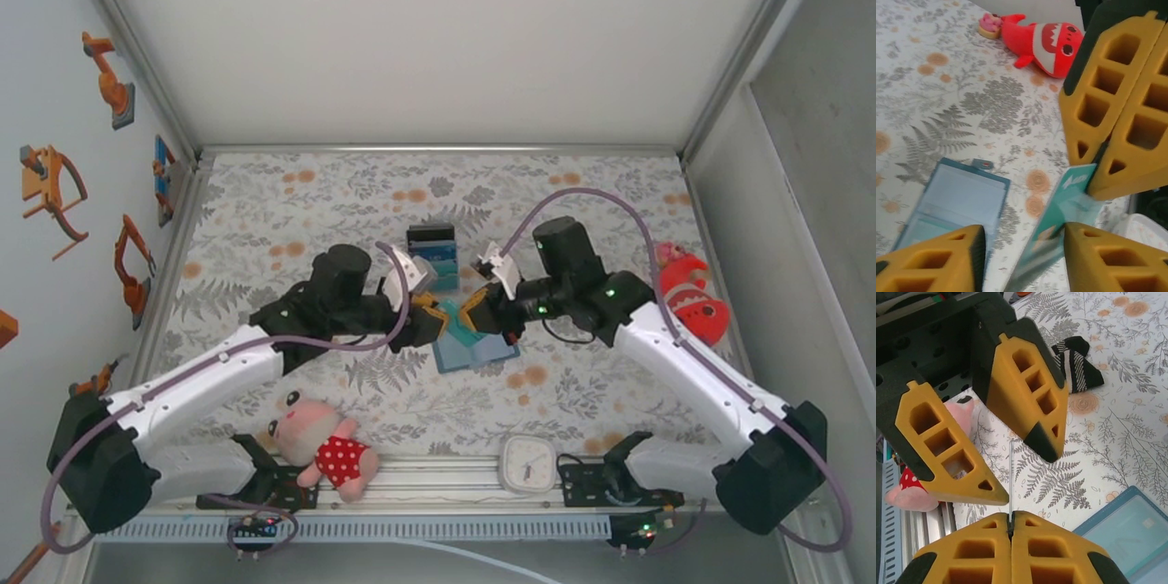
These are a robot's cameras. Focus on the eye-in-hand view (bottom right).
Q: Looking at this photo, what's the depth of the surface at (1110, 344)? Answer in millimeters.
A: 427
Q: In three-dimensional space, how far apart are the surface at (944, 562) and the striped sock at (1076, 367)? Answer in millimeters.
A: 394
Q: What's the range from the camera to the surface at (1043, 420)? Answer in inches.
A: 4.6
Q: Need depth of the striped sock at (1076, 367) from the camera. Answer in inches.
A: 16.0
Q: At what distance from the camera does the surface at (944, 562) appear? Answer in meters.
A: 0.059
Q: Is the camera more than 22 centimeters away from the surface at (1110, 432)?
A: Yes
